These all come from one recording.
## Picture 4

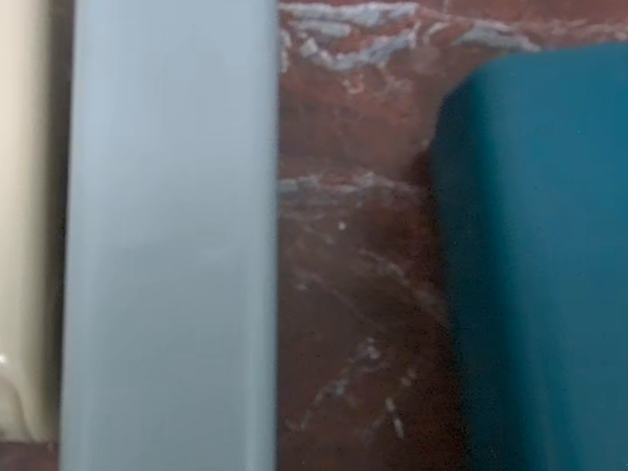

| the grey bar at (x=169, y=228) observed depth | 0.071 metres |
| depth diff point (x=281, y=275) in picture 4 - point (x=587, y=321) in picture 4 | 0.027 metres |
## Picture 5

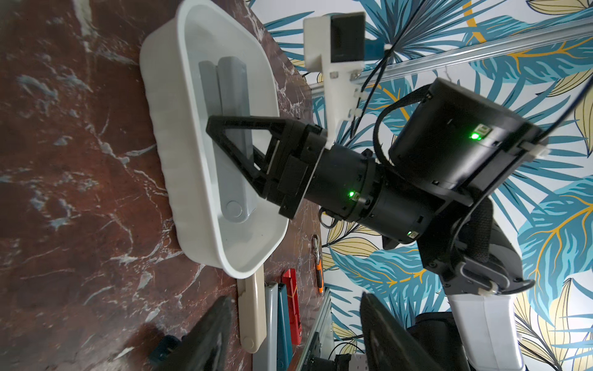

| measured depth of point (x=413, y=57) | 0.651 metres |
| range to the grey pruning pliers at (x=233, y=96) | 0.183 metres |
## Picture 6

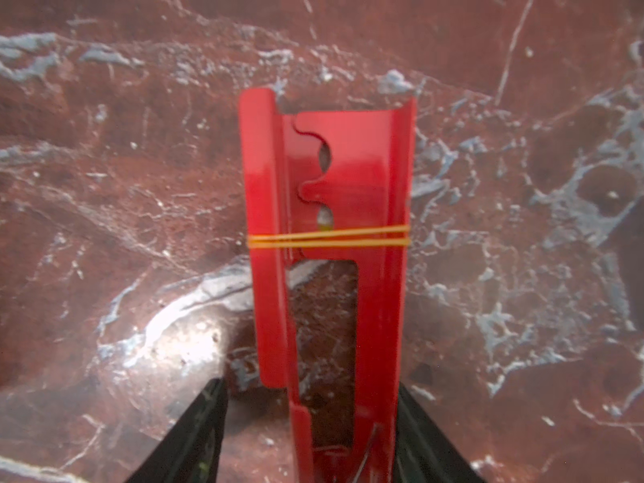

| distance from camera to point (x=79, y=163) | 0.084 metres |
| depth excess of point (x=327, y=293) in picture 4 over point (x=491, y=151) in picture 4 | 0.023 metres |
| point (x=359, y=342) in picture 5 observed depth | 0.809 metres |
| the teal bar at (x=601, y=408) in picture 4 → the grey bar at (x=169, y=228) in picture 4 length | 0.055 metres |
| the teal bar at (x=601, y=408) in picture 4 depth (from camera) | 0.080 metres |
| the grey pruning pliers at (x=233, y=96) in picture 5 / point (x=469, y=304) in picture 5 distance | 0.306 metres |
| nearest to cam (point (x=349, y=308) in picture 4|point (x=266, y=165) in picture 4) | point (x=266, y=165) in picture 4 |
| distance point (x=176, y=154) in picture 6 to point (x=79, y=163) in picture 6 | 0.033 metres |
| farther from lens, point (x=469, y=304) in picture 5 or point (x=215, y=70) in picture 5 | point (x=469, y=304) in picture 5 |
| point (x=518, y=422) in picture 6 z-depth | 0.113 metres |
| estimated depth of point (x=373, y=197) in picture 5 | 0.173 metres |
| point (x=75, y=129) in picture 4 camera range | 0.071 metres |
